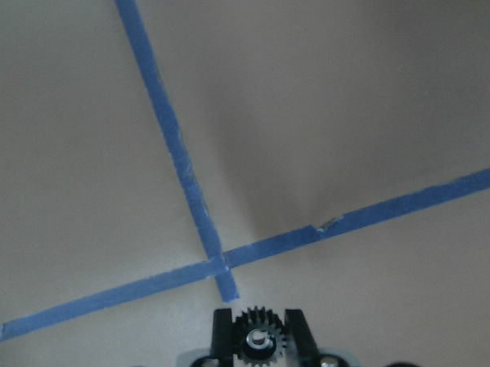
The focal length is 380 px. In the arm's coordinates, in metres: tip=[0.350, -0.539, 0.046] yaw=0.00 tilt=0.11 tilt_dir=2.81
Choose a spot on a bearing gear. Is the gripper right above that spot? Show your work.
Bearing gear: at (257, 344)
Where the gripper would land: (258, 335)
Gap right in the picture ~ -0.001 m
Gap up in the picture ~ -0.001 m
Picture right, in the arm's axes = (cos(yaw), sin(yaw)) = (cos(0.00), sin(0.00)) = (1.000, 0.000)
Picture up, in the arm's axes = (-sin(yaw), cos(yaw)) = (0.000, 1.000)
Move = gap right * picture right + gap up * picture up = -0.001 * (1.000, 0.000) + (-0.001) * (0.000, 1.000) = (-0.001, -0.001) m
Goal = tip + move = (0.350, -0.539) + (-0.001, -0.001) = (0.349, -0.540) m
Distance to move = sqrt((-0.001)**2 + (-0.001)**2) = 0.001 m
Lined up (within 0.02 m)? 0.001 < 0.02, so yes
